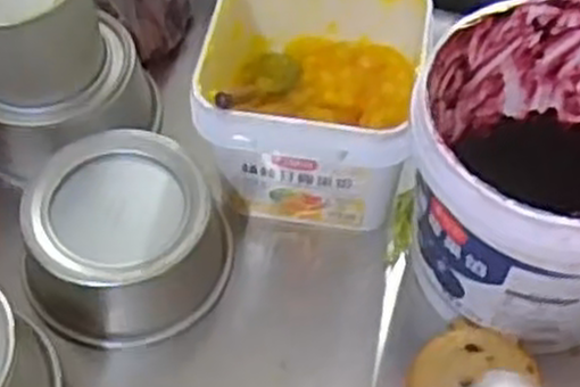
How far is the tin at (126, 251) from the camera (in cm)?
69.2
